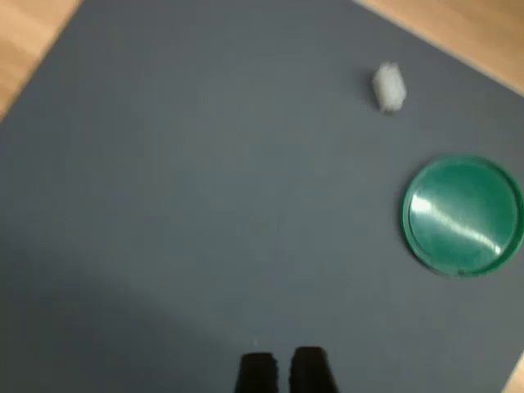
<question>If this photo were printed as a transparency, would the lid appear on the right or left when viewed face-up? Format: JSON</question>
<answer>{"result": "right"}</answer>
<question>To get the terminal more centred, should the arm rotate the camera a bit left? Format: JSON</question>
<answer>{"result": "no"}</answer>
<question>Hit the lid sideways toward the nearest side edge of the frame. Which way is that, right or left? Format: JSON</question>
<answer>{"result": "right"}</answer>
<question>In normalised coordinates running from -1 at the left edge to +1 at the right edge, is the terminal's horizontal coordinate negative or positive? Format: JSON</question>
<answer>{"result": "positive"}</answer>
